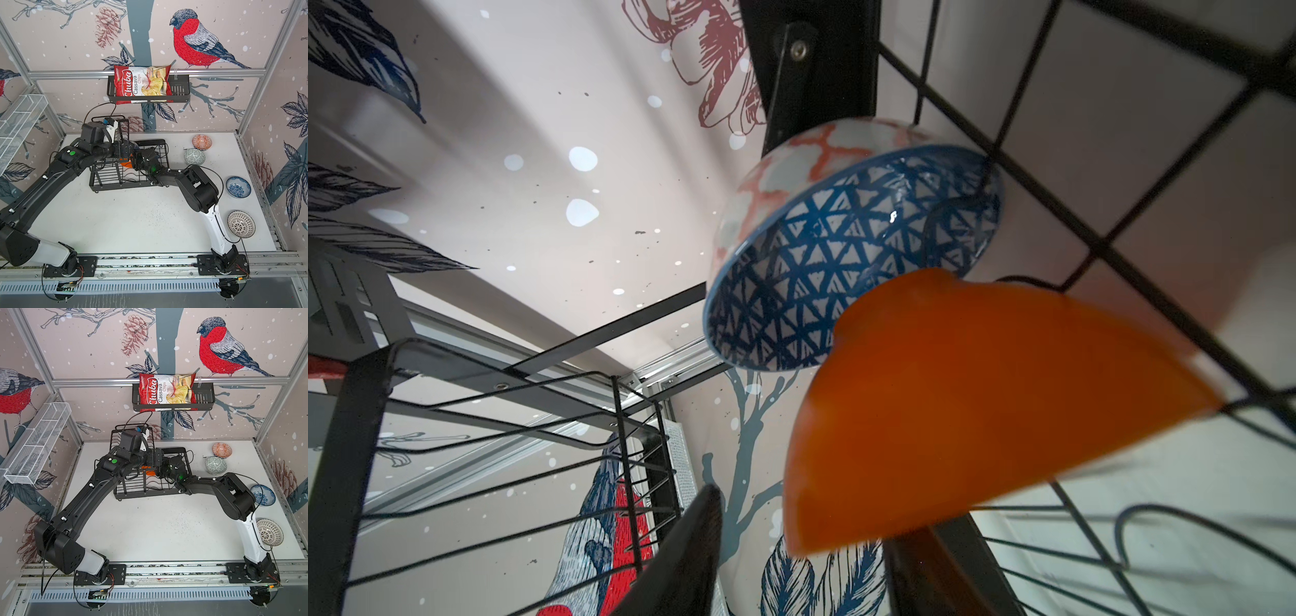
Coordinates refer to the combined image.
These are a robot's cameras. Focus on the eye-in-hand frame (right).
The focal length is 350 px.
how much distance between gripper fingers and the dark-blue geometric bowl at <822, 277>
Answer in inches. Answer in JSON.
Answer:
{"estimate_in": 3.7}
